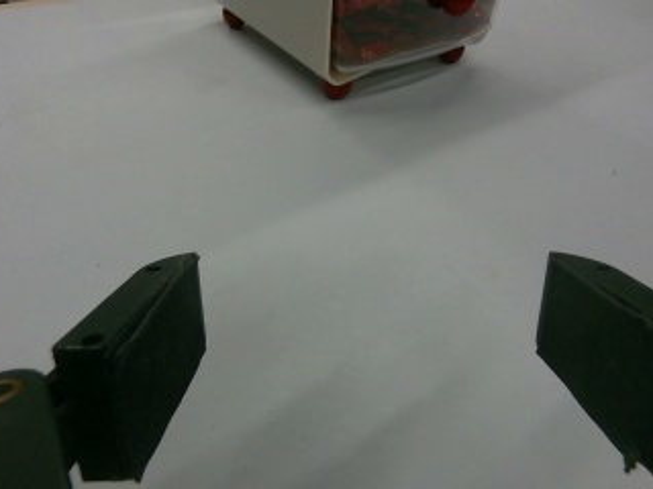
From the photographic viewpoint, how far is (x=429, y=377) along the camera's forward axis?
0.138 m

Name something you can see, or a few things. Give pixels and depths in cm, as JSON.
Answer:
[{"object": "container", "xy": [384, 35], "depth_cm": 22.4}]

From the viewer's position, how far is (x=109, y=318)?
0.071m

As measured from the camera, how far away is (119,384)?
0.065 meters

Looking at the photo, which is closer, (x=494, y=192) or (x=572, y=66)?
(x=494, y=192)

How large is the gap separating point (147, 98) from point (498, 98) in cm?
20.3

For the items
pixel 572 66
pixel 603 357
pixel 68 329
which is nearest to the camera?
pixel 603 357

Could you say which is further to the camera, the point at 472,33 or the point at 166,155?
the point at 472,33

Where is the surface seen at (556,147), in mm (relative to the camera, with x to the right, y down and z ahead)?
(121, -51, 229)

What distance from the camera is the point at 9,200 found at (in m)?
0.188

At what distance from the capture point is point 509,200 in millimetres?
198

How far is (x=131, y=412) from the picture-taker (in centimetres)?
6.8

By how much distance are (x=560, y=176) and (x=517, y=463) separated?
14.5 cm

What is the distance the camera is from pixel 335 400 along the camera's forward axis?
0.435 ft

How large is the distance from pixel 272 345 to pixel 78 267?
0.080 m

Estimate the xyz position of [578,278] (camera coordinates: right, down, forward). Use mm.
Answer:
(47, 6, 82)

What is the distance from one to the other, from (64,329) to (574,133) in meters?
0.257

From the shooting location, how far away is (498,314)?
0.155 metres
